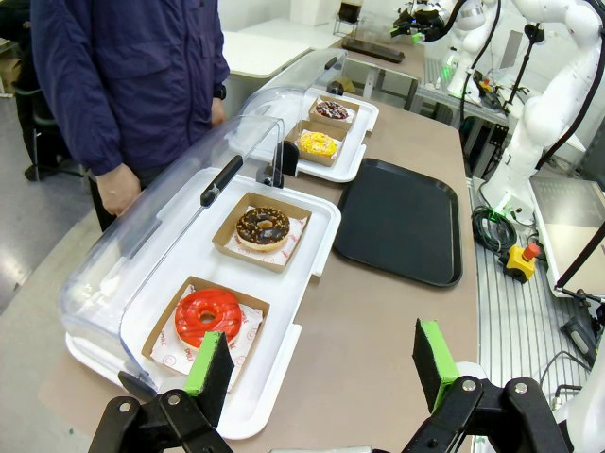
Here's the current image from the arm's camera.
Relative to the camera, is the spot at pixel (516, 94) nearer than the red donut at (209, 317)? nope
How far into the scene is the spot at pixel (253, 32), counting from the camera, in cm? Its depth is about 174.6 cm.
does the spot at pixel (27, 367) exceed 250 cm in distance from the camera nope
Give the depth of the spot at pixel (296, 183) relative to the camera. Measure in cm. Close to 72.8 cm.
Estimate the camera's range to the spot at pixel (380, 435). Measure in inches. Approximately 15.5 in.
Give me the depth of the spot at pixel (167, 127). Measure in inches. Around 24.7 in.
